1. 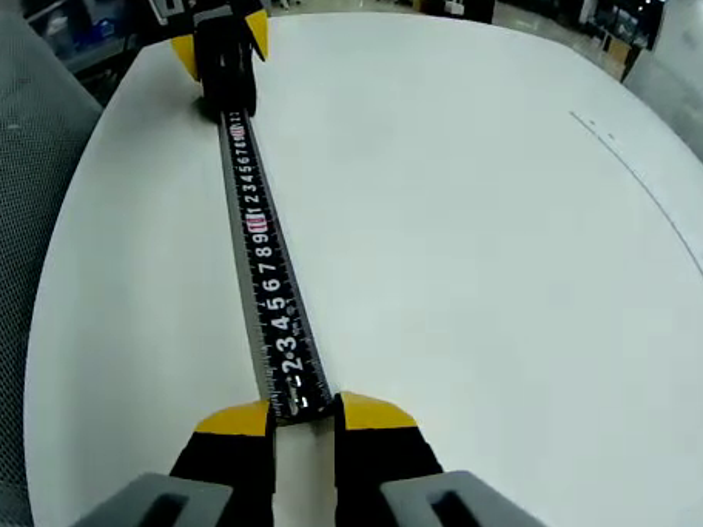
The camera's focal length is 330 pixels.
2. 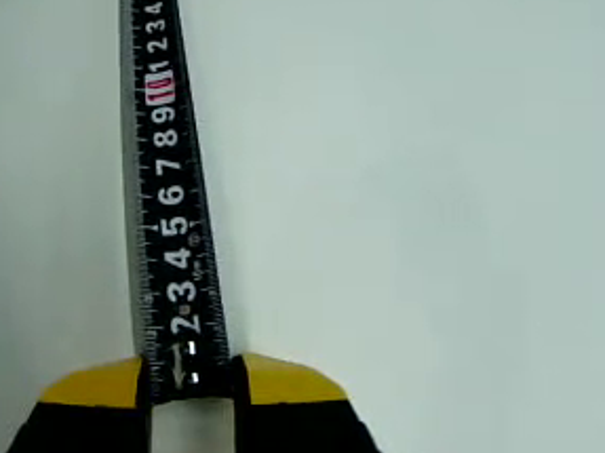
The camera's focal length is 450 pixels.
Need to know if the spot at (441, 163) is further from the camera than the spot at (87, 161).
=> Yes
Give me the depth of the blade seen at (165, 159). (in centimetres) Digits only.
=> 13.4
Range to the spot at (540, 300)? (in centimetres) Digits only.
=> 16.4
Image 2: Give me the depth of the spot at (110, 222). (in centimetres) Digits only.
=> 13.8
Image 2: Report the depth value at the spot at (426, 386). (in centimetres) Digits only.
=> 14.6
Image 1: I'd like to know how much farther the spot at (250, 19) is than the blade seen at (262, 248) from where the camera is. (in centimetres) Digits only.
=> 5.5
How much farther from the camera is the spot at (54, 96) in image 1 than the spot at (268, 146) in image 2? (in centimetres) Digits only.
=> 4.3
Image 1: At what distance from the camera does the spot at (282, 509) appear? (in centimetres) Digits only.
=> 10.2
